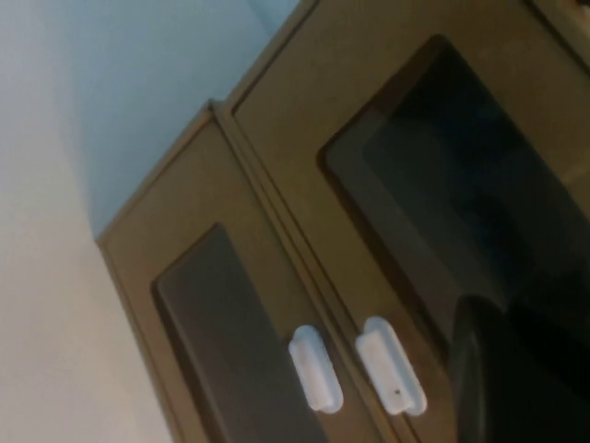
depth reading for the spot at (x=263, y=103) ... 262 mm
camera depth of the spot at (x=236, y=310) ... 284 mm
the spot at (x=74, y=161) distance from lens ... 396 mm
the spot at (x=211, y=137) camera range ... 289 mm
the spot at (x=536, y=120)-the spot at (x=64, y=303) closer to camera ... The spot at (x=536, y=120)
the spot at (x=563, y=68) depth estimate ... 178 mm
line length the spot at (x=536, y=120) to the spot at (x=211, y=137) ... 160 mm
